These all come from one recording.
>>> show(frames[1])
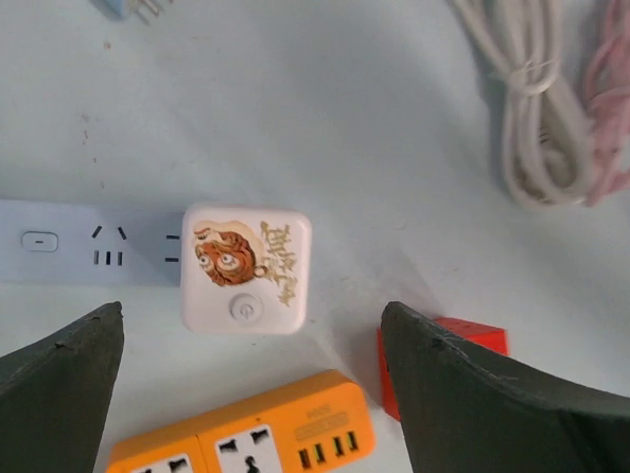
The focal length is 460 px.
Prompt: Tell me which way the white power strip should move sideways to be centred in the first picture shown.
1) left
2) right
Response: 2) right

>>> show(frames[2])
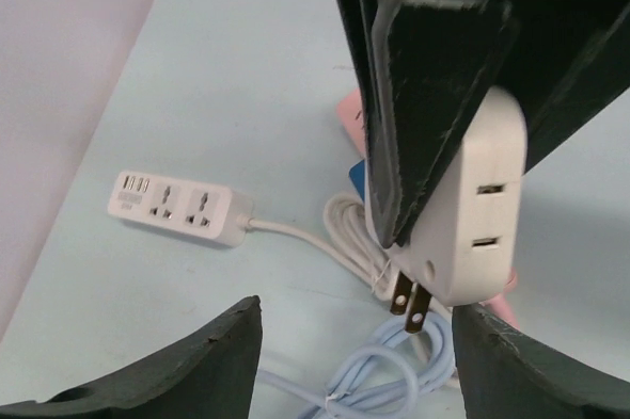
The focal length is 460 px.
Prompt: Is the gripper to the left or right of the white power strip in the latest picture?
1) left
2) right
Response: 2) right

